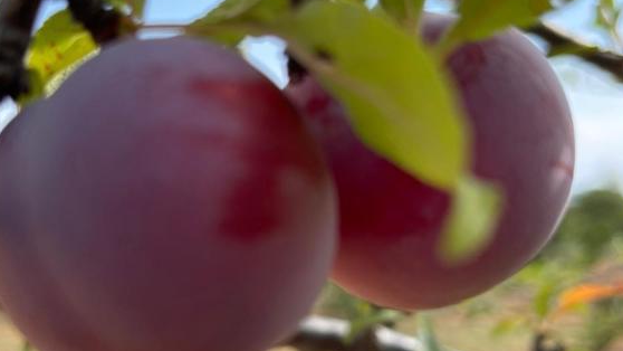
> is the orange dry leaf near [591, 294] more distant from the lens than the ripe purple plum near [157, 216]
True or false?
True.
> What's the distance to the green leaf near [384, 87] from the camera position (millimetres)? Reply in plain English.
The green leaf near [384, 87] lies at roughly 192 mm from the camera.
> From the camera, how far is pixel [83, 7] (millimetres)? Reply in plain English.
The distance from the camera to pixel [83, 7] is 219 mm.
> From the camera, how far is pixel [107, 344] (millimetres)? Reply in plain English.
The photo places pixel [107, 344] at a depth of 209 mm.
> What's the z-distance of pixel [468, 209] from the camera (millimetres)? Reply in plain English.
The distance from the camera to pixel [468, 209] is 180 mm.
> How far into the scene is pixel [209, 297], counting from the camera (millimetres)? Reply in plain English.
Seen from the camera, pixel [209, 297] lies at a depth of 205 mm.
